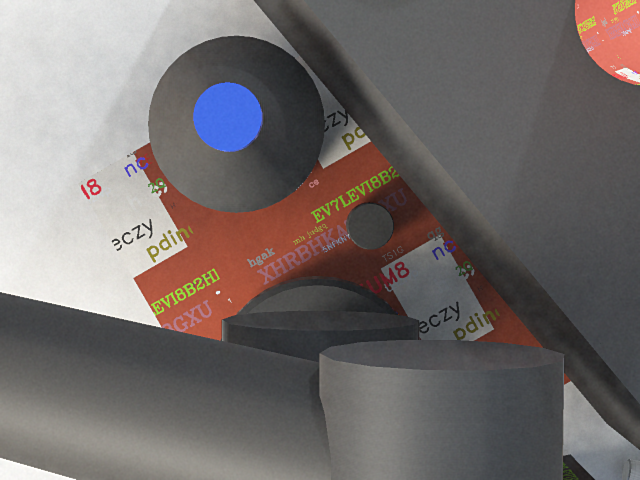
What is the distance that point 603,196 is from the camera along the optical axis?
608mm

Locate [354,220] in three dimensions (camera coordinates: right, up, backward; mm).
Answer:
(22, 13, -877)

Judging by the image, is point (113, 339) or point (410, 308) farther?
point (410, 308)

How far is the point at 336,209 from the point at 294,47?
0.111 meters

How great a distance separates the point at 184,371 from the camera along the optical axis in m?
0.619

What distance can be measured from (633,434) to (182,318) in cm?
30.9

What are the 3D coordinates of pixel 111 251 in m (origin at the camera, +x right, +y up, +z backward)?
(-0.140, -0.008, -0.909)

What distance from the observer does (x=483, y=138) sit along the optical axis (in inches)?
23.87

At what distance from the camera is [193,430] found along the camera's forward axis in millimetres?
604

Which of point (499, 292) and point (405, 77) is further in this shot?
point (499, 292)

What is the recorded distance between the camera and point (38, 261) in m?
0.909

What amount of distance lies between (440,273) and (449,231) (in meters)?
0.041

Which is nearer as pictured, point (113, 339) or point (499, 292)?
point (113, 339)

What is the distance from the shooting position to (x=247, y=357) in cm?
62.4

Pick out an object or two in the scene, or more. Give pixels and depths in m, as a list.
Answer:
- bottle (236,124): 0.596 m

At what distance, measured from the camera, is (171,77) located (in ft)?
2.175

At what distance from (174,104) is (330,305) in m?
0.265

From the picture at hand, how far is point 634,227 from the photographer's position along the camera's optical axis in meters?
0.609
